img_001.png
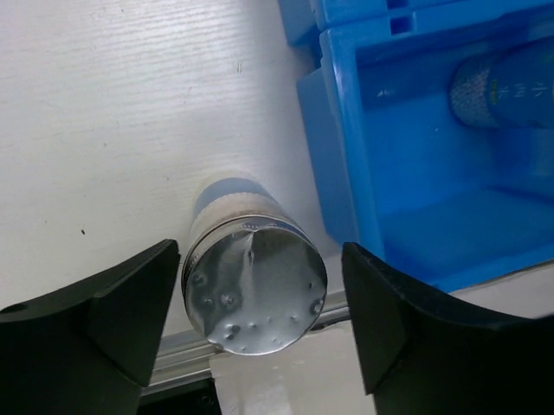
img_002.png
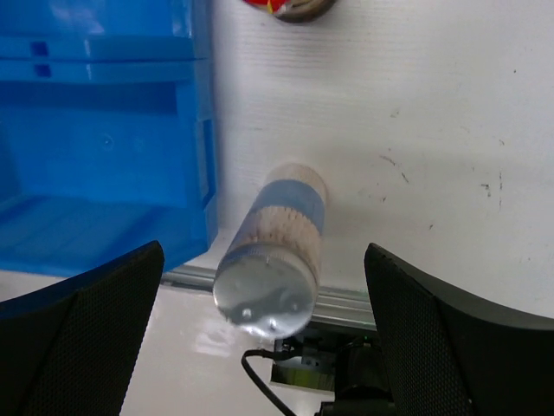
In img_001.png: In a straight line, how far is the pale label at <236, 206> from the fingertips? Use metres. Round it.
approx. 0.02 m
